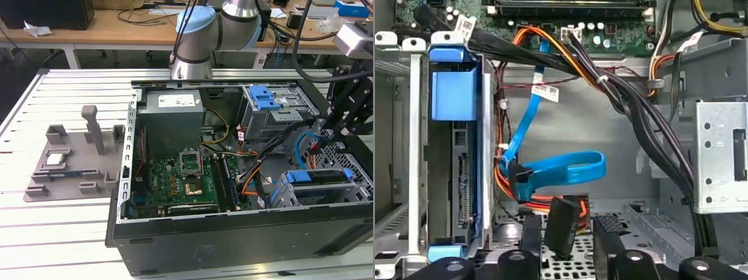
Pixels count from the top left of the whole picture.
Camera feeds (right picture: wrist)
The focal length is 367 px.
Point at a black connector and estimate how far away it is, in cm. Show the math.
Position in the image: (563, 220)
Endpoints: (556, 257), (567, 199)
Apparent size = sqrt((567 - 556)^2 + (257 - 199)^2) = 59 px
Actual size ≈ 2.8 cm
Depth = focal length * actual size / apparent size = 367 * 2.8 / 59 = 17.4 cm
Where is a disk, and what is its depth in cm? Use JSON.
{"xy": [453, 97], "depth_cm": 19.6}
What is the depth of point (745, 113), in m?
0.200
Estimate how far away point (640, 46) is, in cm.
34.8
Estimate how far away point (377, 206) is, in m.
0.291
